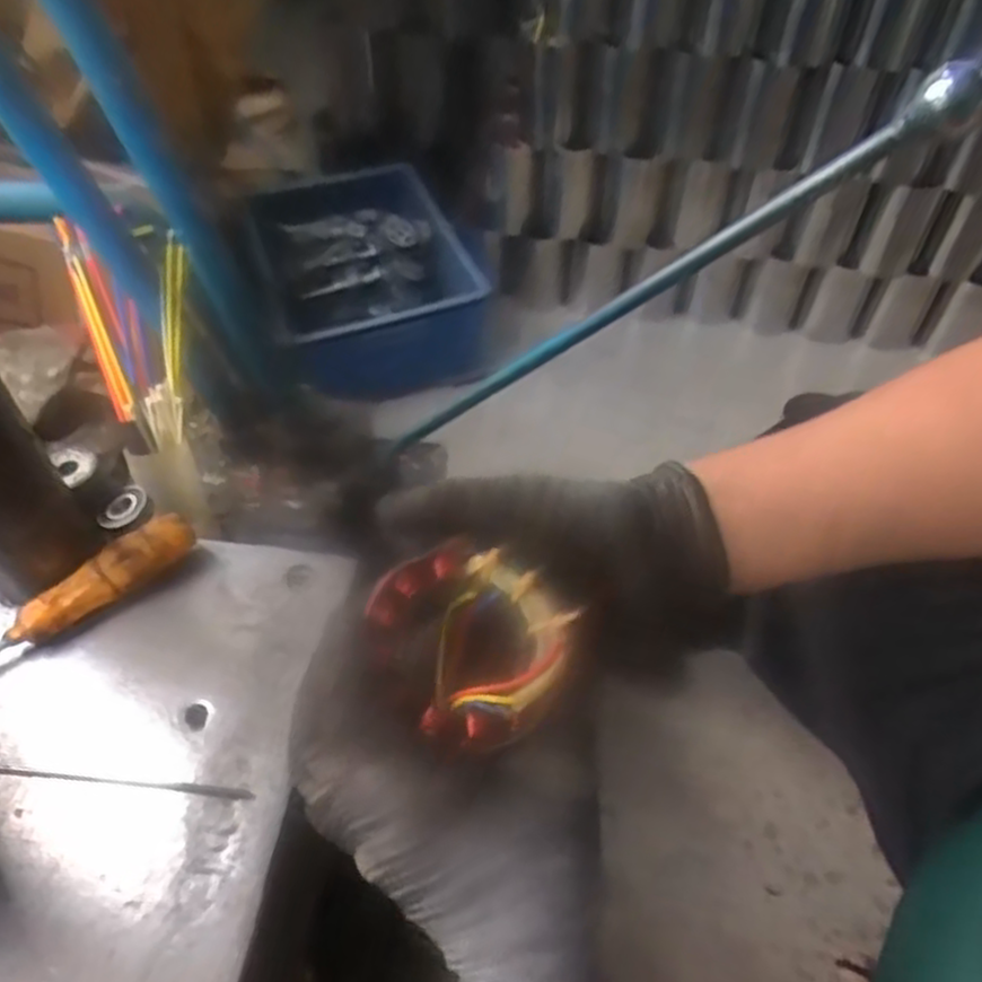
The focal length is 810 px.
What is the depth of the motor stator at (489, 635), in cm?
35.1
